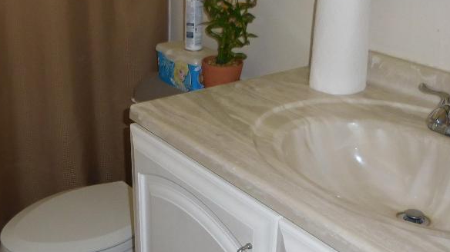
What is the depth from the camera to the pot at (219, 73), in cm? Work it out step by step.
Edge pixels: (201, 71), (242, 71)
Real size parallel to the image plane: about 11.4 cm
Size in pixels = 242 - 201 = 41 px
Focal length: about 570 px
Distance = focal length * real size / size in pixels = 570 * 11.4 / 41 = 158.5 cm
